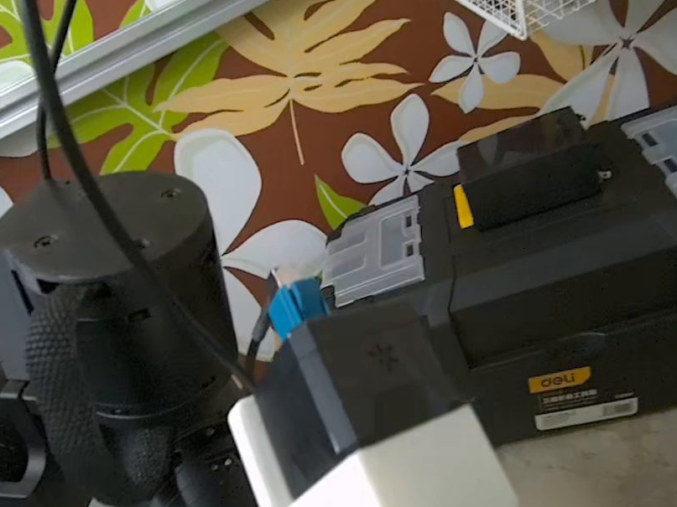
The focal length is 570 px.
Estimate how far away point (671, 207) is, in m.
0.404
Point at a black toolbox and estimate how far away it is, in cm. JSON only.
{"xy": [637, 265], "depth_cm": 40.4}
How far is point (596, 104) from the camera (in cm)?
64.2
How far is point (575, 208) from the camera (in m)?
0.446
